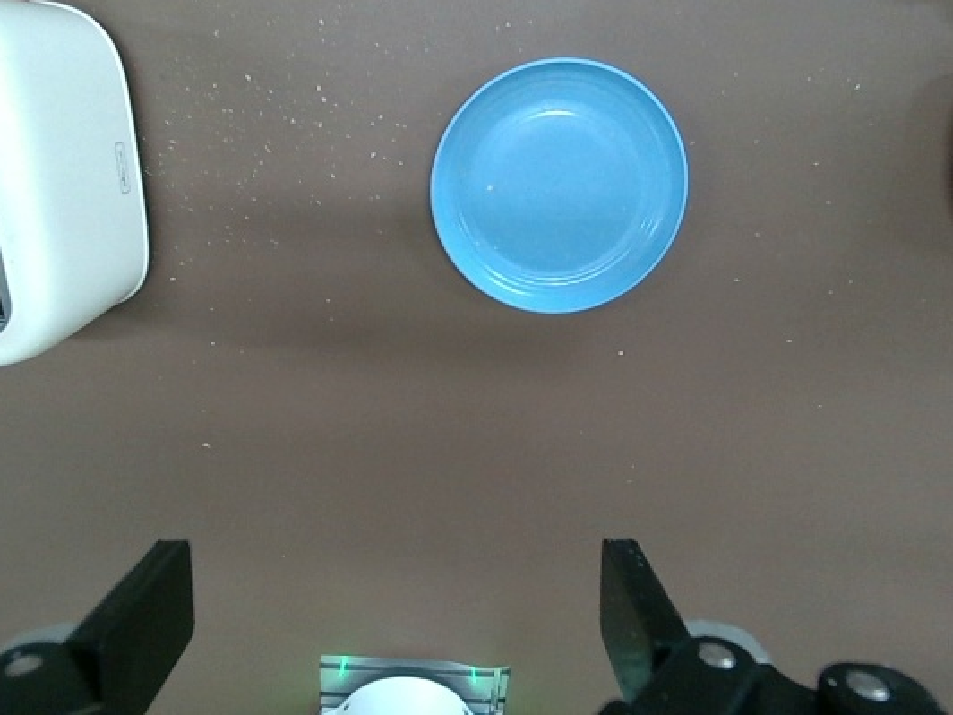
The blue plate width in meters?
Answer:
0.199 m
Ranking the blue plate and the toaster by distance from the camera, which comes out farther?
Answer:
the blue plate
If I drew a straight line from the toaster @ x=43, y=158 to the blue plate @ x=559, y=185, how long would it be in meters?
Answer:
0.358 m
